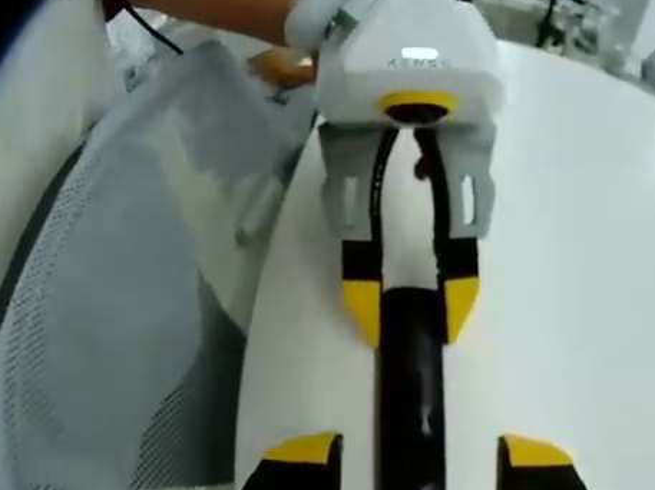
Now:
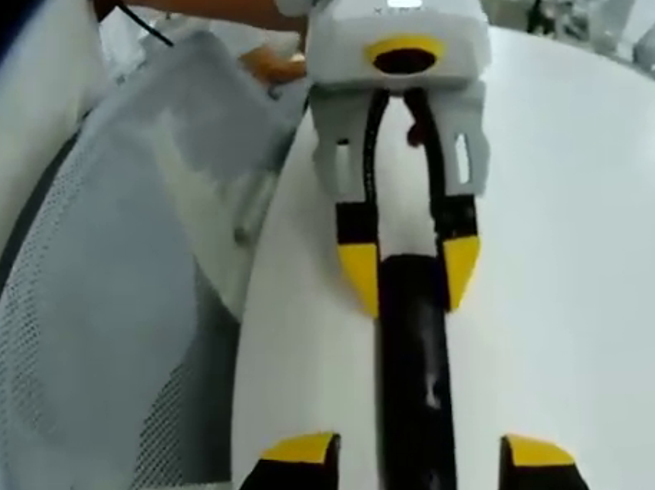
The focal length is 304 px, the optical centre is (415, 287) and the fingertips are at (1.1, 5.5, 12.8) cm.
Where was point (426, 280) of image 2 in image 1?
[425, 309]
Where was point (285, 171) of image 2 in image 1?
[293, 190]
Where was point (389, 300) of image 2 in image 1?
[389, 330]
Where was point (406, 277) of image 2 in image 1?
[407, 308]
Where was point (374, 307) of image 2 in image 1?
[376, 339]
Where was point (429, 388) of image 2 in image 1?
[424, 418]
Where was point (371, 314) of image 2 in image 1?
[372, 345]
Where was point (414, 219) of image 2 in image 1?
[418, 252]
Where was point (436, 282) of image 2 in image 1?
[435, 315]
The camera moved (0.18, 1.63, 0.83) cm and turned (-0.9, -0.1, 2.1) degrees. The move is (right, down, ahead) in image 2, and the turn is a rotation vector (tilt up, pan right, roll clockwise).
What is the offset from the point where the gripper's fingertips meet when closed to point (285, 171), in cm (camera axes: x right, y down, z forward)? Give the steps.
In image 1: (293, 190)
Lens distortion: too large to triangulate
Depth ≈ 24.7 cm
Right of the camera ≈ -12.0 cm
Down from the camera ≈ -10.8 cm
Offset = (right, down, depth) - fingertips = (-12.0, -10.8, 24.7) - (1.1, 5.5, 12.8) = (-13.1, -16.3, 11.9) cm
Between the fingers? no
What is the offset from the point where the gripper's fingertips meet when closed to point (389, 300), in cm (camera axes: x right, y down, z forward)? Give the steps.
In image 1: (389, 330)
Lens distortion: small
Corrected for the turn = (389, 330) rotated by (0.9, 0.1, -2.1) degrees = (391, 326)
Shift in y = 326 - 300 = 26 px
Pixels from centre = 326 - 287 = 39 px
Depth = (focal length · move down - pixels from centre · move ahead) / shift = (304 · 1.63 - 39 · 0.83) / 26 = (495.52 - 32.37) / 26 = 463.15 / 26 = 17.8 cm
Right of the camera = (x - centre x) · depth / focal length = (389 - 415) · 17.8 / 304 = -1.5 cm
Down from the camera = (y - centre y) · depth / focal length = (300 - 287) · 17.8 / 304 = 0.8 cm
Offset = (right, down, depth) - fingertips = (-1.5, 0.8, 17.8) - (1.1, 5.5, 12.8) = (-2.6, -4.7, 5.0) cm
Between the fingers? no
